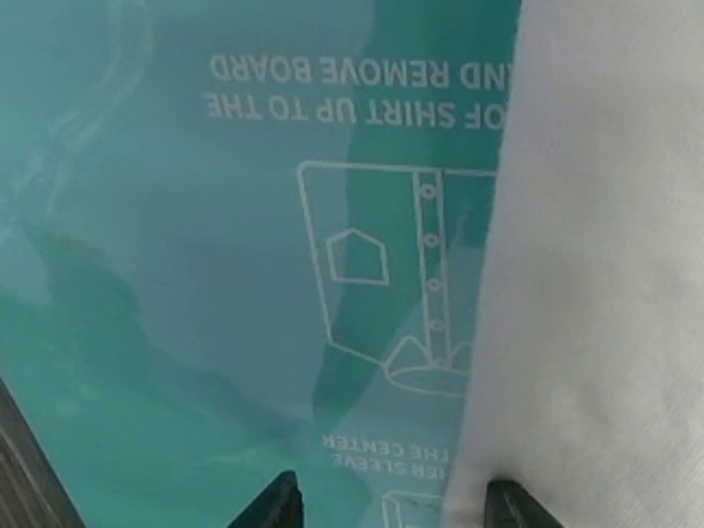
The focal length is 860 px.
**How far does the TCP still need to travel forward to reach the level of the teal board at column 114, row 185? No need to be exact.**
About 2 centimetres.

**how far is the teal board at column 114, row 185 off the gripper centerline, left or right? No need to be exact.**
4 centimetres to the left, approximately.

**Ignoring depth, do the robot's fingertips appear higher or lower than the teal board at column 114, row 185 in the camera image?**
The robot's fingertips are lower in the camera image.

